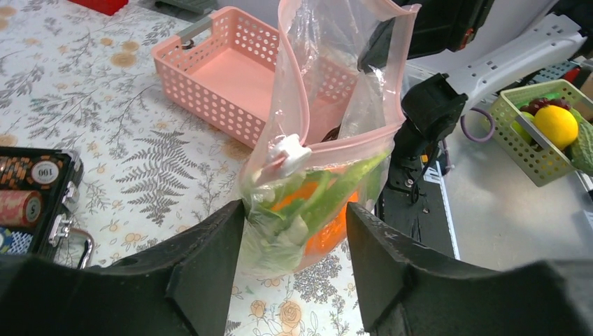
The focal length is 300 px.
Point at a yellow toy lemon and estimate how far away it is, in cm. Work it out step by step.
Pixel: (554, 122)
Endpoints: (541, 108), (573, 140)
Apparent size = sqrt((573 - 541)**2 + (140 - 108)**2) = 45 px
Real size ~ 8.2 cm
Distance = focal length * real size / apparent size = 300 * 8.2 / 45 = 54.7 cm
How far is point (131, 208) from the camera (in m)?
0.380
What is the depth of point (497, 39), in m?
0.699
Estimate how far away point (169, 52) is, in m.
0.459
